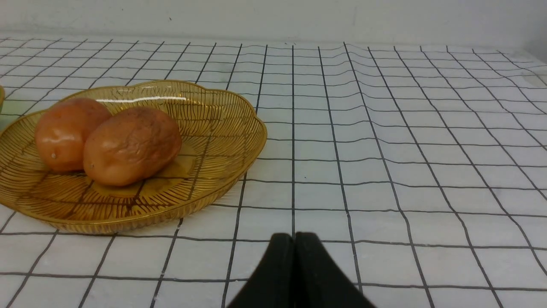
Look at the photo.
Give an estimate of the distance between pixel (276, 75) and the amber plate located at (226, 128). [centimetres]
roughly 19.4 centimetres
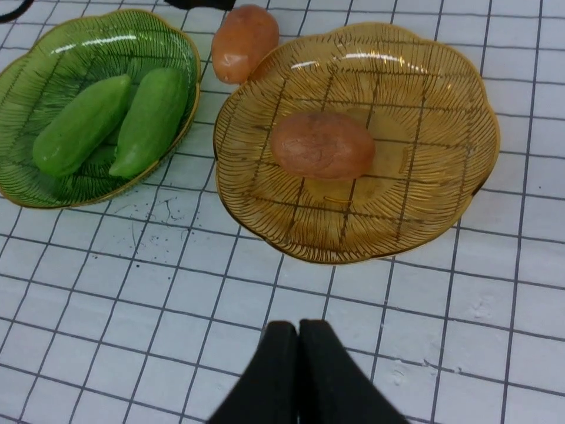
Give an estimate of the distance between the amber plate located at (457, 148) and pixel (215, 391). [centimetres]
roughly 29.9 centimetres
